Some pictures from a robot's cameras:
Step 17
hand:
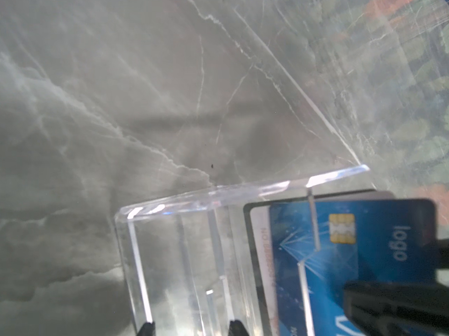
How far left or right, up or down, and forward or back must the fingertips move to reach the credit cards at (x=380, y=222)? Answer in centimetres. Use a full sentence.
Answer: My fingers reach the credit cards at (x=380, y=222) once I move 6.5 cm right, 4.5 cm up and 0.7 cm forward.
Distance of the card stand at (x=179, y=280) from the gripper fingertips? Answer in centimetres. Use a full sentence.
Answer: The distance separating the card stand at (x=179, y=280) from the fingertips is 3.2 cm.
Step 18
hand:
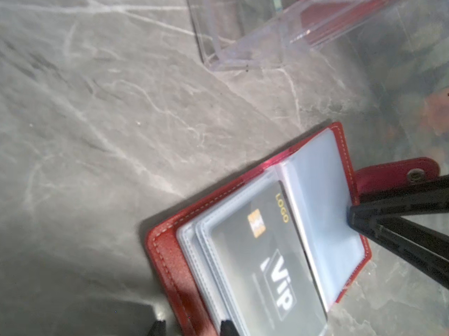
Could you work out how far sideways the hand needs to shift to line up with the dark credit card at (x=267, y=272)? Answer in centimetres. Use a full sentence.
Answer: Centering the tool tip on the dark credit card at (x=267, y=272) calls for a sideways translation of 3.7 cm right.
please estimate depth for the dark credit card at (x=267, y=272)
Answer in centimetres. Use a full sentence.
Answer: The camera is separated from the dark credit card at (x=267, y=272) by 11.7 cm.
